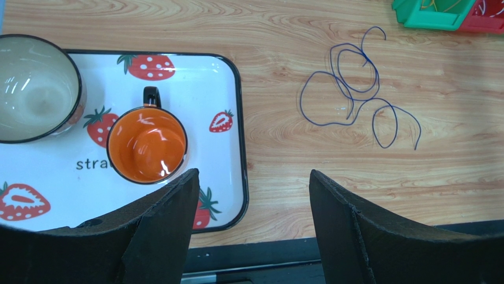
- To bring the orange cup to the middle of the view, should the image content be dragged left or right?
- right
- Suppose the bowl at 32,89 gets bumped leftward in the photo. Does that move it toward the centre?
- no
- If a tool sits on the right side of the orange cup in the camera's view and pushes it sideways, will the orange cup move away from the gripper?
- yes
